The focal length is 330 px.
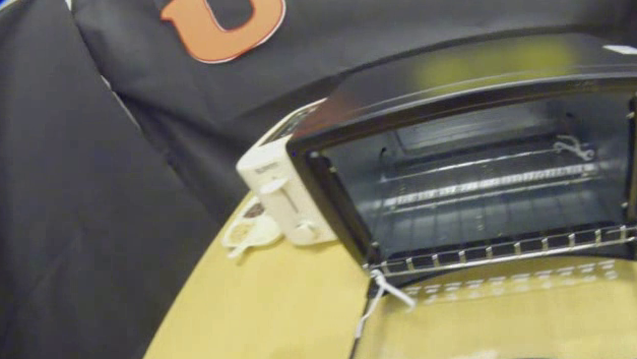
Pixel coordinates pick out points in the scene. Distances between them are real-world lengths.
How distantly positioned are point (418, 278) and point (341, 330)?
92 mm

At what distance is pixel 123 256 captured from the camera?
2.433 feet

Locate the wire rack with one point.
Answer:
[503,248]

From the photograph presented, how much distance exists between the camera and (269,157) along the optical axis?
1.215 ft

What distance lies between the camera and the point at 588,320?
0.535 ft

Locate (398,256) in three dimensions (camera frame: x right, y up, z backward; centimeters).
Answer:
(7.4, -8.1, -29.2)

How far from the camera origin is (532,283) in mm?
220

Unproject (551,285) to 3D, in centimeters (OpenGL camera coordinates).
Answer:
(18.9, -8.9, -20.9)

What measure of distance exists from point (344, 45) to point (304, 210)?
420 millimetres

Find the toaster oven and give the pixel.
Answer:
(508, 150)

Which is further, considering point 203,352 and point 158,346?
point 158,346

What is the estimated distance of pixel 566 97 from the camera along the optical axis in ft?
0.52

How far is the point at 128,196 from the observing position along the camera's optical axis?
2.594ft

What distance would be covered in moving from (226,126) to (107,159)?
34.6 centimetres

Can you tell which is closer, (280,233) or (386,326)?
(386,326)

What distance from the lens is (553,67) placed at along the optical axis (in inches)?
7.10

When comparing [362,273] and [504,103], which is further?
[362,273]

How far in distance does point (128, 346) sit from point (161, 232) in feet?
1.18

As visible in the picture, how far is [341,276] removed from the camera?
344 millimetres
